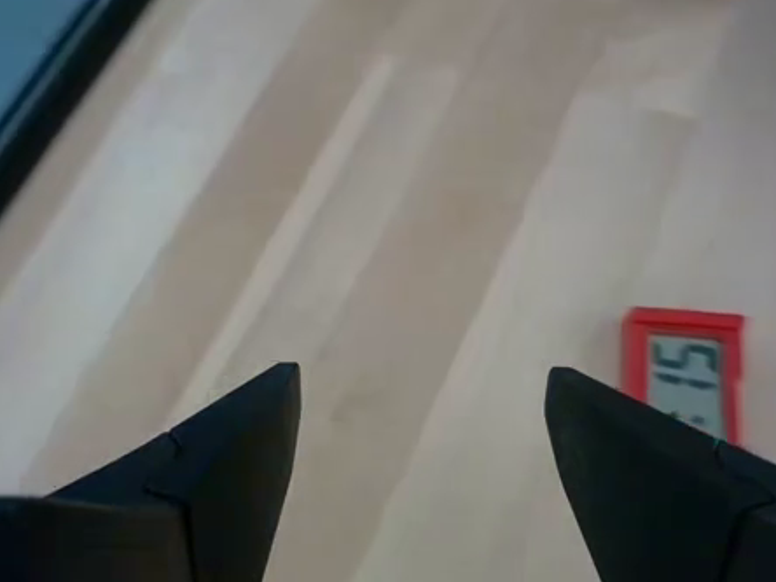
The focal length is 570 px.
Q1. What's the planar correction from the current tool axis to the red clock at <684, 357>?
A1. It's 92 millimetres to the right and 28 millimetres down in the gripper's frame.

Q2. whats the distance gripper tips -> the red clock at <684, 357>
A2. That's about 118 millimetres.

